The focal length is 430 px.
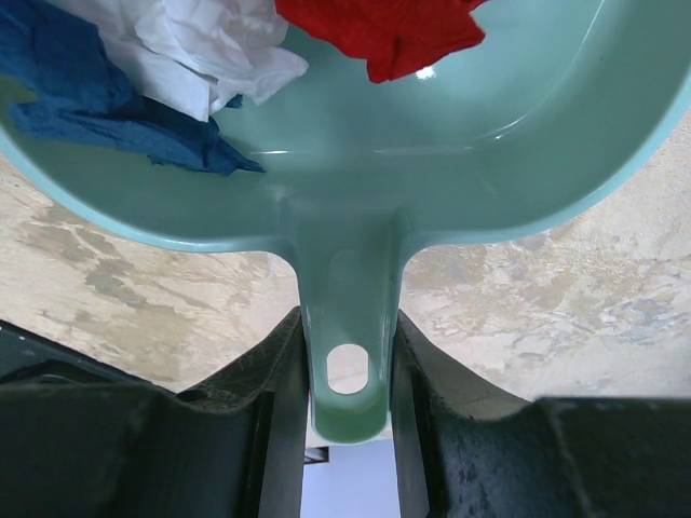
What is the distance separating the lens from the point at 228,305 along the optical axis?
0.23 meters

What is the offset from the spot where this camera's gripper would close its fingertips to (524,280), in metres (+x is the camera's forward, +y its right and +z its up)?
(0.066, 0.088, 0.011)

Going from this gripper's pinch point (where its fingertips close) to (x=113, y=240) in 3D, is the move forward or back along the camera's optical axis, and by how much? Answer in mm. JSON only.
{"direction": "forward", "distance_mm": 27}

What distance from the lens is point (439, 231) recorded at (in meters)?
0.10

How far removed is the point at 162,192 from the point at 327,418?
8.5cm

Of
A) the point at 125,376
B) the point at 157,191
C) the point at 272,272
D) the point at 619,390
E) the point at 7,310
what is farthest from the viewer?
the point at 619,390

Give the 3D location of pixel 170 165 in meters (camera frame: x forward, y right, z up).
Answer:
(0.108, -0.047, 0.026)

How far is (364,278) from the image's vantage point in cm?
11.1

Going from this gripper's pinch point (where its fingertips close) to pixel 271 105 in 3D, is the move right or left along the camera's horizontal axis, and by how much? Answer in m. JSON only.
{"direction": "left", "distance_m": 0.021}

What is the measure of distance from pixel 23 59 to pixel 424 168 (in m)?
0.09

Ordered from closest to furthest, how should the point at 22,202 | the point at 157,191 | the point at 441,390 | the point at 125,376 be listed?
the point at 441,390 → the point at 157,191 → the point at 22,202 → the point at 125,376

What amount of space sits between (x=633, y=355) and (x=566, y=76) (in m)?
0.28

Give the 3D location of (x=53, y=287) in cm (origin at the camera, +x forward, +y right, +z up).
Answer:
(20.5, -14.7, -1.1)

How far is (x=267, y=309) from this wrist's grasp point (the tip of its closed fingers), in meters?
0.09

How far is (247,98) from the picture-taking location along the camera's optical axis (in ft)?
0.37

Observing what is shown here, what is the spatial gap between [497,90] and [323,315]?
77 mm

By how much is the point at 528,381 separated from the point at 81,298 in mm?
323

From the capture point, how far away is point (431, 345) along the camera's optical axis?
107mm

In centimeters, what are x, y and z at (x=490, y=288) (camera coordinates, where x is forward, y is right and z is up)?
(22.1, 7.1, -1.2)

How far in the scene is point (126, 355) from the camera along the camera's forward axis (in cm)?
27.5

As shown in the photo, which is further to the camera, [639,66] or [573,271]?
[573,271]

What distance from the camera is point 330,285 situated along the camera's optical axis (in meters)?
0.11

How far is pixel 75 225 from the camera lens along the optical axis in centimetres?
16.8

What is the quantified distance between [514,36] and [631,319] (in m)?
0.22

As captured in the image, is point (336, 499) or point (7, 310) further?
point (336, 499)

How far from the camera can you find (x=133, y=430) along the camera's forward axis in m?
0.03

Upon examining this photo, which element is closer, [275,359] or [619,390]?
[275,359]
